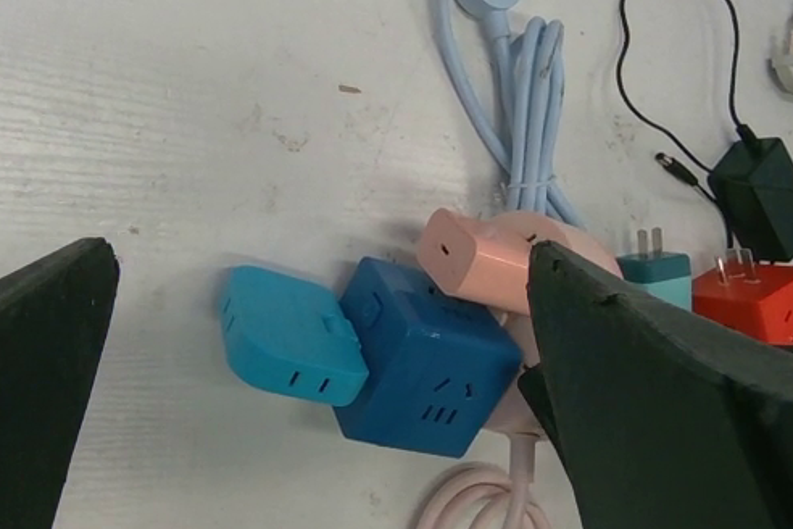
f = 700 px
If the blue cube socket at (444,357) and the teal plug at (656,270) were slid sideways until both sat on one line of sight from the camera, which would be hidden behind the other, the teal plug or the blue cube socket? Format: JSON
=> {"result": "the teal plug"}
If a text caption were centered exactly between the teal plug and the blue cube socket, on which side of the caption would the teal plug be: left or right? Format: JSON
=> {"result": "right"}
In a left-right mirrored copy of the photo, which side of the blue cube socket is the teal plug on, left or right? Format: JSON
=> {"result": "left"}
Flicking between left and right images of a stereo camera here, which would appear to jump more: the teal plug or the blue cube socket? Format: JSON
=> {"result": "the blue cube socket"}
